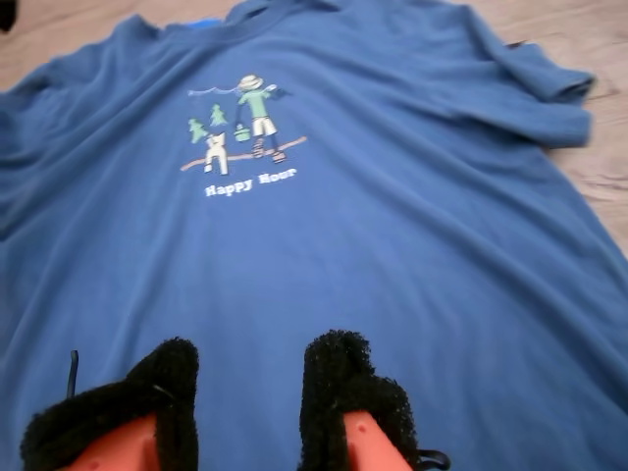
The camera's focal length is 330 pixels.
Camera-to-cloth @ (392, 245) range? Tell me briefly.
Roughly 24.6 cm from the viewpoint.
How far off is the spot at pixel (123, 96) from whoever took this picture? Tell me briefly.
I'd estimate 34.0 cm.
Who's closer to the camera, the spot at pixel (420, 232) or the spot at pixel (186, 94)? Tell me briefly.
Closer: the spot at pixel (420, 232)
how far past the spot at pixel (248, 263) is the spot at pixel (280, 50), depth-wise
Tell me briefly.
Roughly 11.1 cm farther from the camera.
